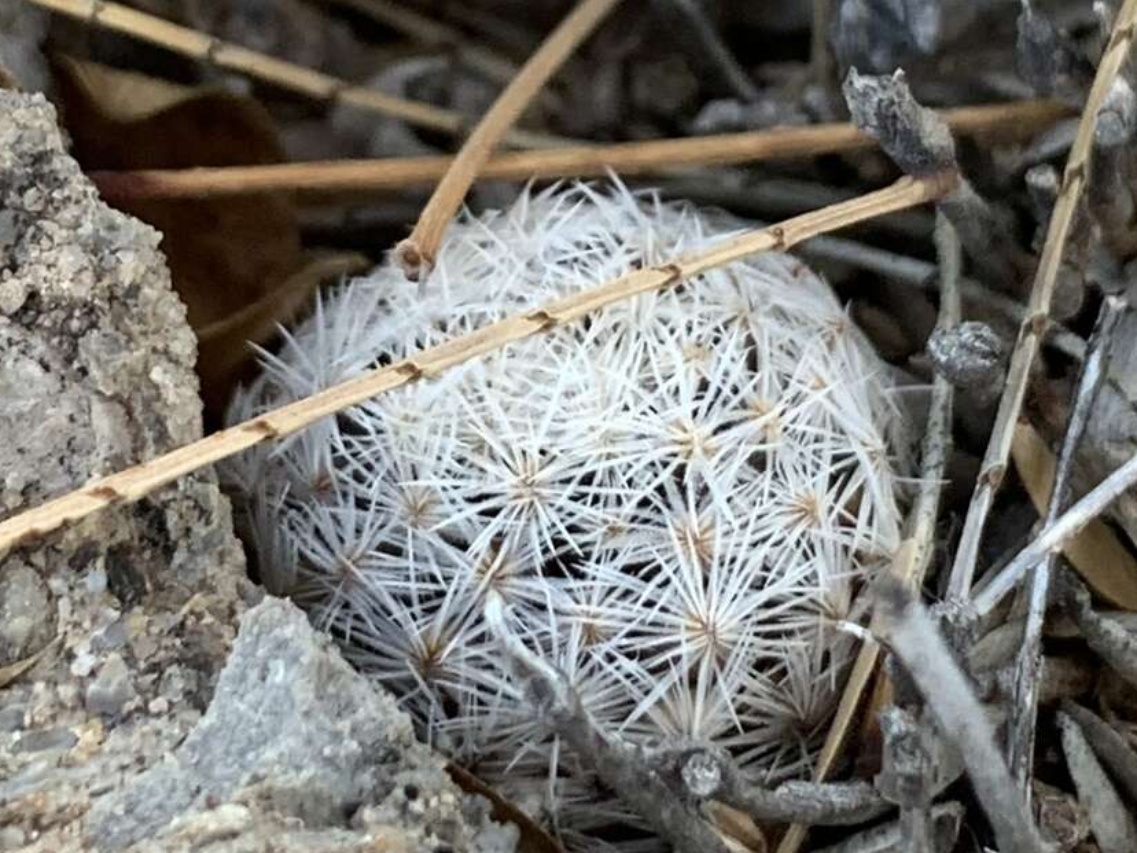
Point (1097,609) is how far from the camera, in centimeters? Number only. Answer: 16.4
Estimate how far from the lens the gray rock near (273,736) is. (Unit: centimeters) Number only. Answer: 14.4
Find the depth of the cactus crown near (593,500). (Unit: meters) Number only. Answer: 0.164
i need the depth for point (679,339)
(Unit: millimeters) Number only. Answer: 168
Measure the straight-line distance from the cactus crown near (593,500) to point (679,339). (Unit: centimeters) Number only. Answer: 0.9
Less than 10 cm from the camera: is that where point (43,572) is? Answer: No
